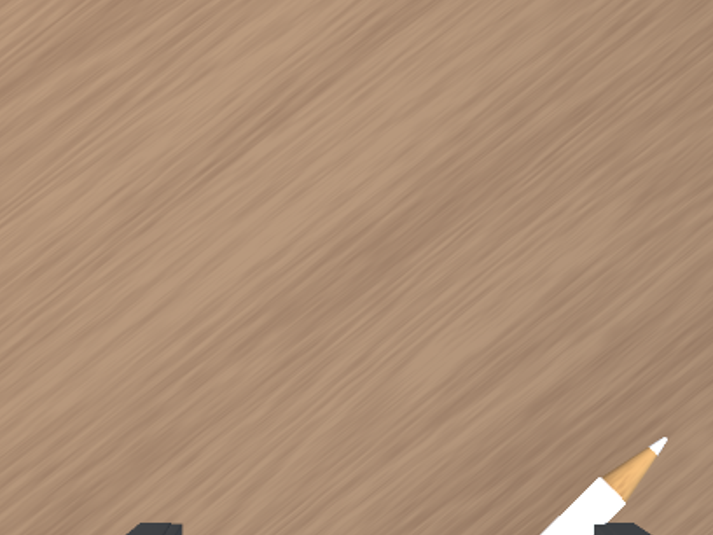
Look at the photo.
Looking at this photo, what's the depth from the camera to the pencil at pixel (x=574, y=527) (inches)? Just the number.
7.8
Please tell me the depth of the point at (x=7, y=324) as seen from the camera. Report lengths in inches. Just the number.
7.9
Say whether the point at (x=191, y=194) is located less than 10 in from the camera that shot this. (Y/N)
Y
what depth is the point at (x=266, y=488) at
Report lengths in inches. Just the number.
8.0
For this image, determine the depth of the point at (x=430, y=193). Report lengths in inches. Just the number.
8.1
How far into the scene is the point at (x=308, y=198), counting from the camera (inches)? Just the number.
8.0
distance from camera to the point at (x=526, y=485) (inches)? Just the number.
8.2
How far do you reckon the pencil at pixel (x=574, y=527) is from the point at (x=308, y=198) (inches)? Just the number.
4.4
